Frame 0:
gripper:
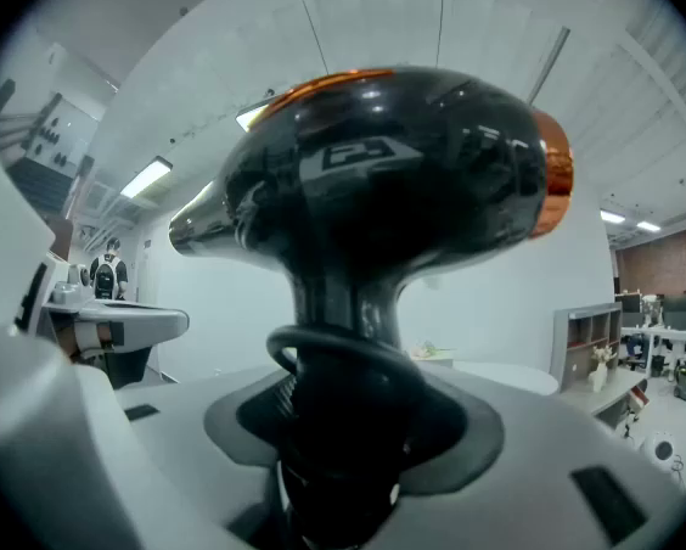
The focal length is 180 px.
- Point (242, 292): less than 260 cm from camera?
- Yes
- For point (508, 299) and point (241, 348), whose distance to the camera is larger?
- Point (241, 348)
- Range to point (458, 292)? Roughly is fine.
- Around 103 cm
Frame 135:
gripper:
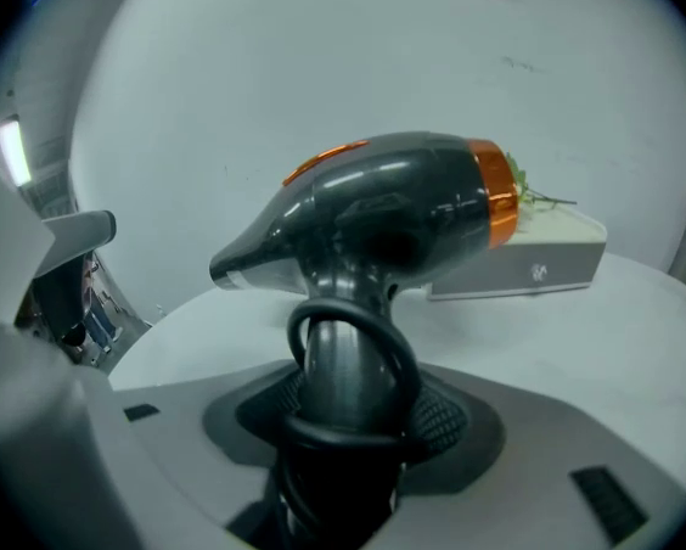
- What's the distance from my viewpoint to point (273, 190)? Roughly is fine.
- Around 34 cm
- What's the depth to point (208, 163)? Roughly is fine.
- Around 34 cm
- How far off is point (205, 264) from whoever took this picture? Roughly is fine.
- Around 47 cm
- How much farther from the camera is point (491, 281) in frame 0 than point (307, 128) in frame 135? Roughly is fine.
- 72 cm
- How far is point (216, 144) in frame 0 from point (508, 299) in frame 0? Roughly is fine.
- Around 276 cm
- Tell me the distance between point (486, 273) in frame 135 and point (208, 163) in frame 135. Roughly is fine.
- Around 56 cm
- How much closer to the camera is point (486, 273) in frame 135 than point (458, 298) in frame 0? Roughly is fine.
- 87 cm
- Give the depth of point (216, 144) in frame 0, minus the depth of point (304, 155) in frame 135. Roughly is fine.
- 107 cm
